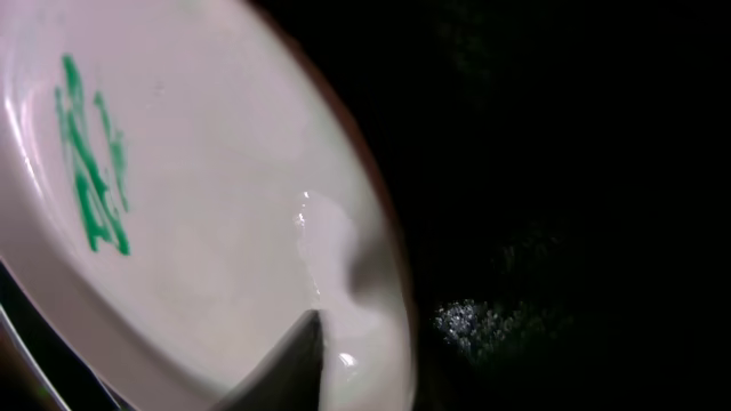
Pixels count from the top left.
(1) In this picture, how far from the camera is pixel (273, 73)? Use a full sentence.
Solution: Along the camera's viewing axis, pixel (273, 73) is 8.7 cm out.
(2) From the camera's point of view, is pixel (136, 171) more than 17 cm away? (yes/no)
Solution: no
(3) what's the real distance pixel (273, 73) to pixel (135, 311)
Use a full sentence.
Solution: Measured point to point, pixel (273, 73) and pixel (135, 311) are 12.2 cm apart.
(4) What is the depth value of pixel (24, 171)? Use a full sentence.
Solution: Pixel (24, 171) lies at roughly 14.3 cm from the camera.
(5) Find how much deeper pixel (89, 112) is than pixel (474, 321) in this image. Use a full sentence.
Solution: Relative to the camera, pixel (89, 112) is deeper than pixel (474, 321) by 2.1 cm.
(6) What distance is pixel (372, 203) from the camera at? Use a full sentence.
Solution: Along the camera's viewing axis, pixel (372, 203) is 9.0 cm out.
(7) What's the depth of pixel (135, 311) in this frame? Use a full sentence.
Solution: From the lens, pixel (135, 311) is about 15.1 cm away.
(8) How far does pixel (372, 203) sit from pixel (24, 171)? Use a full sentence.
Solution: Measured in 3D, the distance from pixel (24, 171) to pixel (372, 203) is 14.5 cm.
